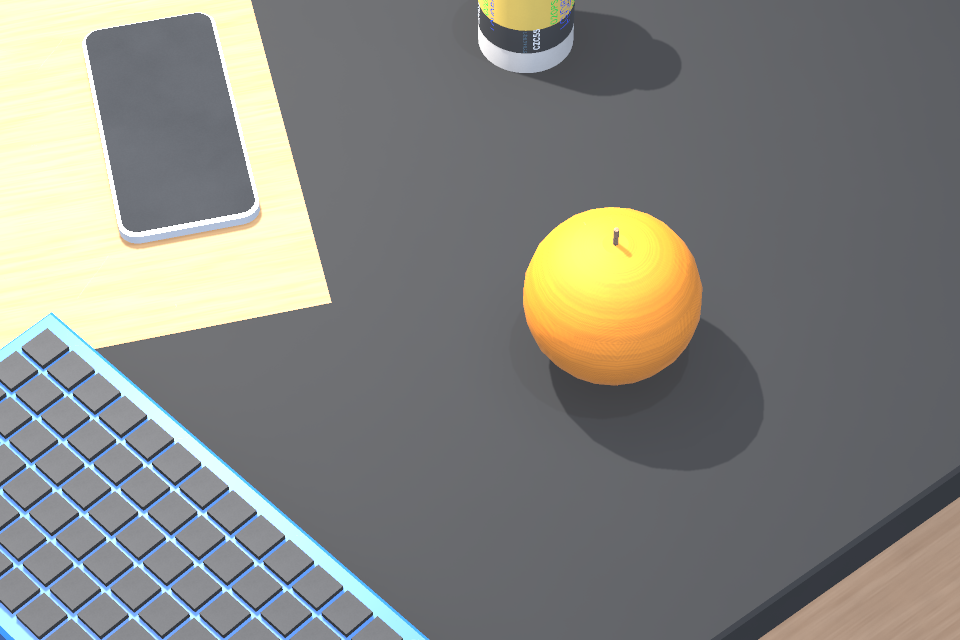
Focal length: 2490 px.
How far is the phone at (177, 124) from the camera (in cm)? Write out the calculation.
True size ~ 7.1 cm
Edge pixels: (101, 140), (237, 113)
Size in pixels = sqrt((237 - 101)**2 + (140 - 113)**2) = 139 px
Distance = focal length * true size / size in pixels = 2490 * 7.1 / 139 = 127.2 cm
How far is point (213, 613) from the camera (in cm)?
109.3
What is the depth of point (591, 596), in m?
1.117
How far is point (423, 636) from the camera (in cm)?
109.0
